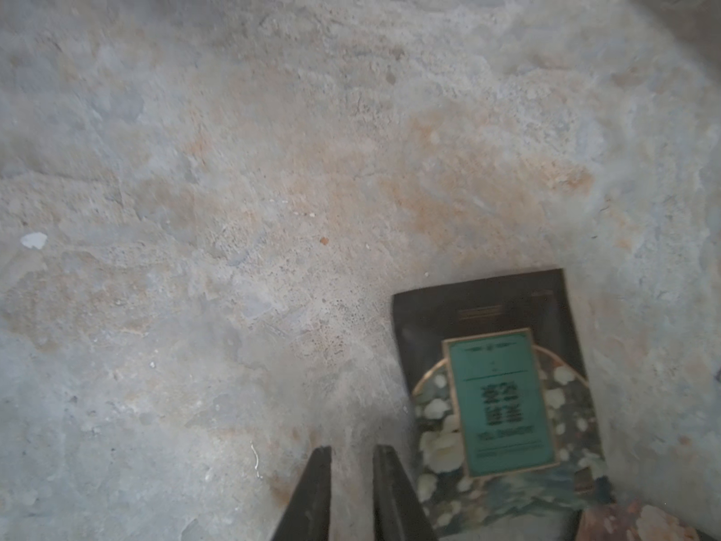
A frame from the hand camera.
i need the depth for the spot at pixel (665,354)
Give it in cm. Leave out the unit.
13.8
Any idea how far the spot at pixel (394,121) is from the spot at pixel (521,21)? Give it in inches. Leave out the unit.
3.4
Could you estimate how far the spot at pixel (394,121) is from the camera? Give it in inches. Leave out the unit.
5.8
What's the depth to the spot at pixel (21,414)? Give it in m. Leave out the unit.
0.108
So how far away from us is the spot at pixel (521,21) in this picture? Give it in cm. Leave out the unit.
16.4
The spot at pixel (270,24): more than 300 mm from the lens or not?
No.
